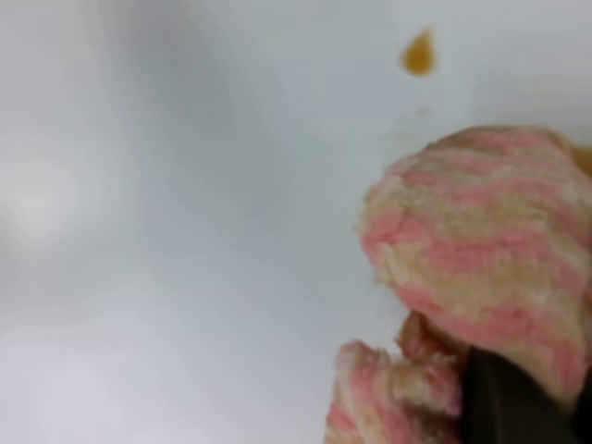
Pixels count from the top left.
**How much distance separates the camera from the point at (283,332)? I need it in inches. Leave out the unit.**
7.8

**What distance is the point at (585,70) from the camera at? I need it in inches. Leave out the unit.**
6.9

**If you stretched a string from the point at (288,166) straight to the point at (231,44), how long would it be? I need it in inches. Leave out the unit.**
1.9

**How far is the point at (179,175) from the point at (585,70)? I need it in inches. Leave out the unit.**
5.5

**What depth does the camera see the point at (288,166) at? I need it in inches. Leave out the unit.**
7.8

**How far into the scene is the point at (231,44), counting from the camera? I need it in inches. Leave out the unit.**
8.0

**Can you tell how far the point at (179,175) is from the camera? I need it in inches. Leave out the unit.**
8.2

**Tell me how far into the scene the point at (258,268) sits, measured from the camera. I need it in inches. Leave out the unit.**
7.9

